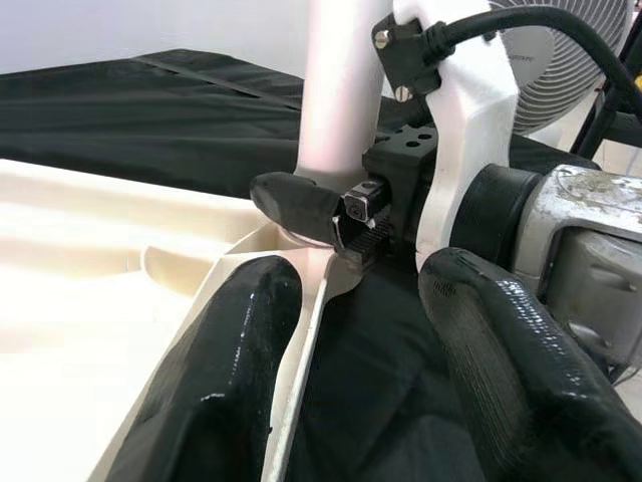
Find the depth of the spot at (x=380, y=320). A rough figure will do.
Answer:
25 cm
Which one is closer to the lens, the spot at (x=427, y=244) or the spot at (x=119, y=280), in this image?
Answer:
the spot at (x=427, y=244)
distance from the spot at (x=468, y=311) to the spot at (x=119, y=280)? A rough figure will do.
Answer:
20 cm
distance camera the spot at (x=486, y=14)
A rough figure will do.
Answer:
11 cm
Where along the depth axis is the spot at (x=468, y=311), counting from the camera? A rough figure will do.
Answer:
7 cm
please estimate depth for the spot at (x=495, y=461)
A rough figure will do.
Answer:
7 cm
